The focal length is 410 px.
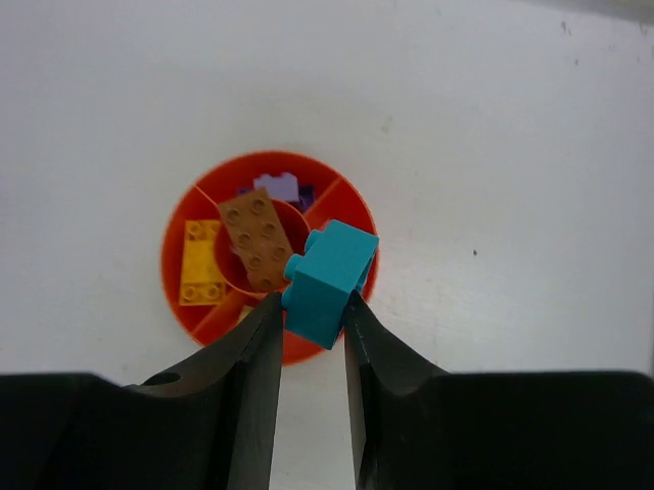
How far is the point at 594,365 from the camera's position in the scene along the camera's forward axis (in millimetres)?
341

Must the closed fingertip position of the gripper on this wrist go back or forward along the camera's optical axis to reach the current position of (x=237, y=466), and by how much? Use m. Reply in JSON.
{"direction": "back", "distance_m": 0.078}

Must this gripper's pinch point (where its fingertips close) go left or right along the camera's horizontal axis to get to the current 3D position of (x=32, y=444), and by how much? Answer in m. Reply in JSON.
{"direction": "left", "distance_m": 0.018}

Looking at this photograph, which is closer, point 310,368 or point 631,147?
point 310,368

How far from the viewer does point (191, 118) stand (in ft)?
1.300

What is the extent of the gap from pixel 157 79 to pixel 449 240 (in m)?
0.329

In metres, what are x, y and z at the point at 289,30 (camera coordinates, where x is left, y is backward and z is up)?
(0.041, -0.416, 0.226)

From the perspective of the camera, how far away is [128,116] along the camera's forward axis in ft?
1.305

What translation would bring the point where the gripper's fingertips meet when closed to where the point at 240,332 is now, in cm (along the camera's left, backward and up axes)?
(1.7, 4.7, -0.2)

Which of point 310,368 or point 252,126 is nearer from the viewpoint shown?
point 310,368

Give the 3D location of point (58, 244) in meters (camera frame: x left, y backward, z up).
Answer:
(0.251, -0.372, 0.003)

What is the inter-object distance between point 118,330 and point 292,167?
0.215 meters

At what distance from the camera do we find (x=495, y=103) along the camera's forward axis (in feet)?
1.295

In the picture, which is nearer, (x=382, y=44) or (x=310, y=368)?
(x=310, y=368)

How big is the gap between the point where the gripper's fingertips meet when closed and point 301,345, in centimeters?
12.3

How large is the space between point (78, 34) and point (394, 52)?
332 millimetres

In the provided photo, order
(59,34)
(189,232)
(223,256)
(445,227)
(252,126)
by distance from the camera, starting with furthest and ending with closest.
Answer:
(59,34)
(252,126)
(445,227)
(189,232)
(223,256)

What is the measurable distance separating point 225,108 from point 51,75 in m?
0.187

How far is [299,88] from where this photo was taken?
40.1 centimetres

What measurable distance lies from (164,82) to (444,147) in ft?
0.940

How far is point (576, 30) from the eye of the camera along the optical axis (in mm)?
412

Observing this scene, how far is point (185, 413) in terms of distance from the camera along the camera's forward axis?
47mm

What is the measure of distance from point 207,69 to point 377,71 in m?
0.172

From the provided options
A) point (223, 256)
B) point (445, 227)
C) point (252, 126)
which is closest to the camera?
point (223, 256)

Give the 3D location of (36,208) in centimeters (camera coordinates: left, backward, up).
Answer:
(27.8, -37.9, 3.7)

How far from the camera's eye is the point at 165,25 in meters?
0.420

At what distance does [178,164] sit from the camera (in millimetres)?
386
